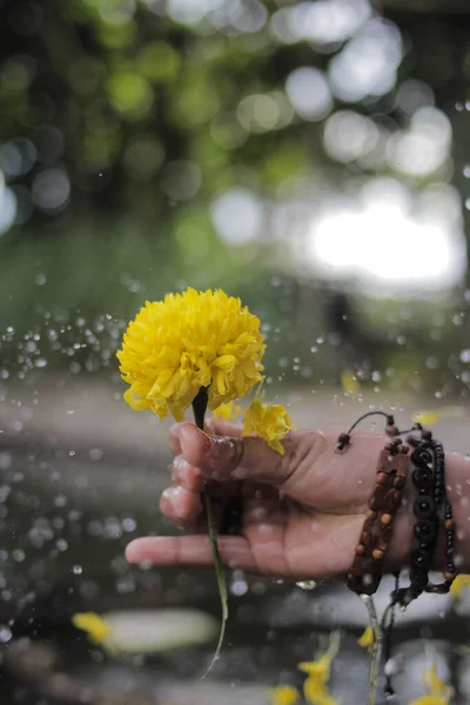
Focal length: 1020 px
Find the true width of the yellow marigold flower at (190, 351).
a. 126 mm
b. 190 mm
c. 55 mm
d. 83 mm
Answer: c
What is the longest dimension of the beaded bracelet at (378, 510)?
a. 139 mm
b. 76 mm
Answer: b
How far away does the beaded bracelet at (378, 510) sit from the point where this was shot?
a. 46 mm
b. 436 mm
c. 206 mm
d. 97 mm
Answer: b
Please tell me how long the flower stem at (212, 530) is.
a. 77 mm
b. 113 mm
Answer: b
Estimate the actual length of the black beaded bracelet at (429, 518).
a. 151 mm
b. 69 mm
Answer: b
